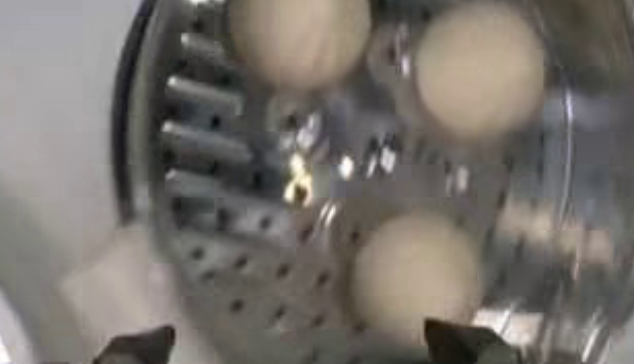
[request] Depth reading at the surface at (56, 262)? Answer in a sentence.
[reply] It's 46.3 centimetres away.
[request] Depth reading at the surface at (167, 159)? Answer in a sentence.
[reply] It's 34.5 centimetres away.
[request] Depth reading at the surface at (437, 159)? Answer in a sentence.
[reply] It's 40.5 centimetres away.
